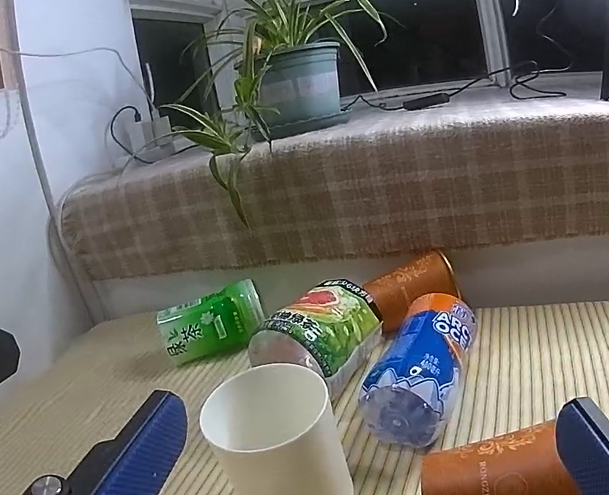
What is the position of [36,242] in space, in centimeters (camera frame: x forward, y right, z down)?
(61.3, -42.3, -1.1)

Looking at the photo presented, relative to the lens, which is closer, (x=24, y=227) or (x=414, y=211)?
(x=414, y=211)

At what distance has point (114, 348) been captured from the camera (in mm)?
555

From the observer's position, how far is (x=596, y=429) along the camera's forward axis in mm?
79

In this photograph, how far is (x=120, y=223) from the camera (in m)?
0.60

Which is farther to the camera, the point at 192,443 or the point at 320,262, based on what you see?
the point at 320,262

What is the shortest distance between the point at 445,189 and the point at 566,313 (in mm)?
182

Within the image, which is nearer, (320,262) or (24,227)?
(320,262)

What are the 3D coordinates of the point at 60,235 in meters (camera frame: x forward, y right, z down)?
(0.635, -0.388, -0.021)

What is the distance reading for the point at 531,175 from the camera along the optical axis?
1.319 feet

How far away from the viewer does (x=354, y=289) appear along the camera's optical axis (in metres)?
0.40

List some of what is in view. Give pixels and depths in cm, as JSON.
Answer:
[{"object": "blue bottle", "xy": [419, 377], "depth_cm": 28.3}, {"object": "orange paper cup", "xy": [499, 493], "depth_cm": 18.6}]

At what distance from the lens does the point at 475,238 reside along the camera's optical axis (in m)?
0.45

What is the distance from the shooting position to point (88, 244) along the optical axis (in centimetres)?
63.6

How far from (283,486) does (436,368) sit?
0.14 m

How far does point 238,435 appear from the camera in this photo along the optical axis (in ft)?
0.85

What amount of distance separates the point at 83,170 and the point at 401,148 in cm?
55.4

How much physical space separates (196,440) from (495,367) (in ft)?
0.89
